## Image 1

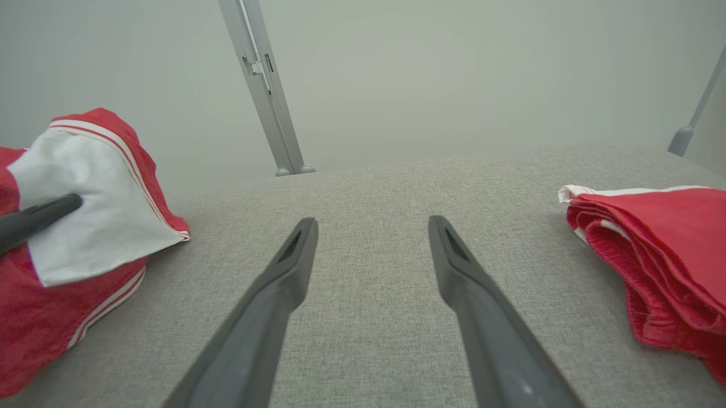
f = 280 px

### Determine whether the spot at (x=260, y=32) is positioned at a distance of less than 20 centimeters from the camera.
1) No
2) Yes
1

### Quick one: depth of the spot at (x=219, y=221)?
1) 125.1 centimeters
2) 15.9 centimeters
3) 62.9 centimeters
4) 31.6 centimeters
4

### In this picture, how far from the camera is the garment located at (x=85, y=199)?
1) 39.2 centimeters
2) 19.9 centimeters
2

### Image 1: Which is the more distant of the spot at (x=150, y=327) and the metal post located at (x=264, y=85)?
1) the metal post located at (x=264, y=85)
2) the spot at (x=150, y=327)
1

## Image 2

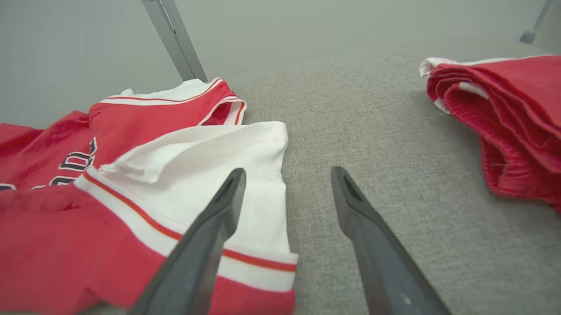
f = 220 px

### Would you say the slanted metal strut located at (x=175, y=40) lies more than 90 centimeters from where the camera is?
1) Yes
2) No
2

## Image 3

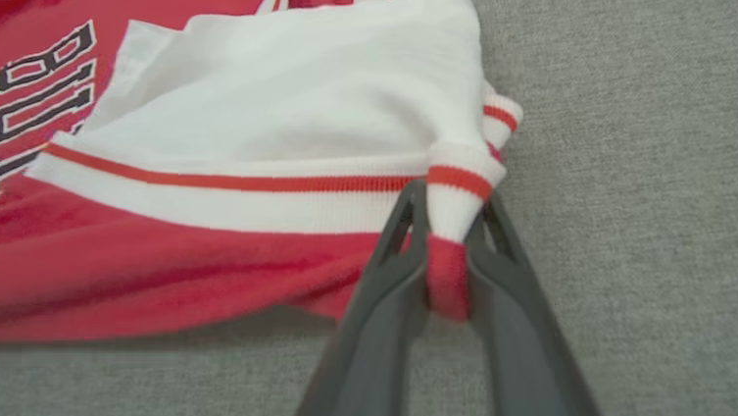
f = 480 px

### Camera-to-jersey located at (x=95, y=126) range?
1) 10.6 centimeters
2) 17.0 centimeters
2

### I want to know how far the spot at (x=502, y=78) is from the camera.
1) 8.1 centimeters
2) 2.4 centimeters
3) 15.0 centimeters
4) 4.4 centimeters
3

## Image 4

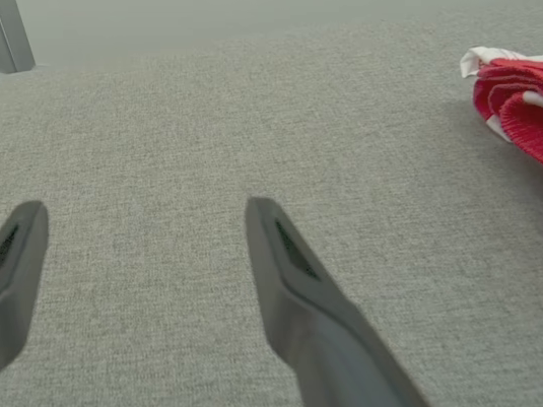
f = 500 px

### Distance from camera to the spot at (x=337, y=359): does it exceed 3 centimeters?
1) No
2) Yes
2

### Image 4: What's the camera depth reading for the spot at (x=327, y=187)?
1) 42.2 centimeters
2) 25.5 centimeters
2

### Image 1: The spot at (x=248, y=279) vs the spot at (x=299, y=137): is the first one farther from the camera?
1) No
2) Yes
1

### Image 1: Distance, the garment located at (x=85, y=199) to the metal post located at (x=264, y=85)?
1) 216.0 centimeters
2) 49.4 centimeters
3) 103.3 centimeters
2

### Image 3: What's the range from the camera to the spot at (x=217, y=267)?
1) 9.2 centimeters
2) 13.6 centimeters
2

